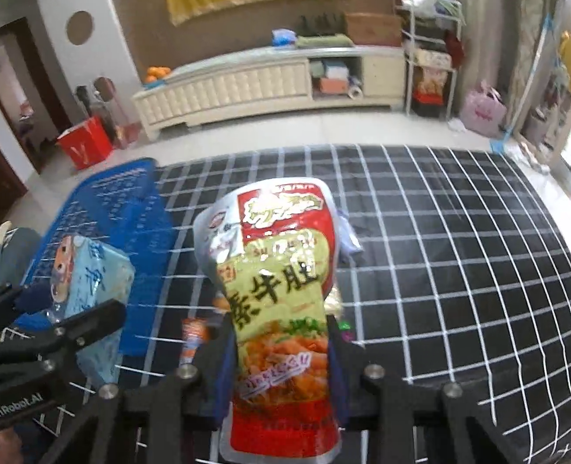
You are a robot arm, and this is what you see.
Input: which is nearer, the orange sausage pack located at (193, 335) or the surface at (248, 263)
Output: the surface at (248, 263)
Input: what depth is the basket located at (125, 217) at
Answer in centimetres.
Output: about 25.7 cm
Input: I'm trying to figure out if the surface at (166, 91) or the surface at (295, 188) is closer to the camera. Which?
Output: the surface at (295, 188)
Input: Checking: how far is the surface at (305, 258) from my camera right now? Answer in centimetres.
Output: about 11.0 cm
Input: Say whether the surface at (474, 209) is located less than 80 cm from the camera that shot this. Return a boolean.
Output: true
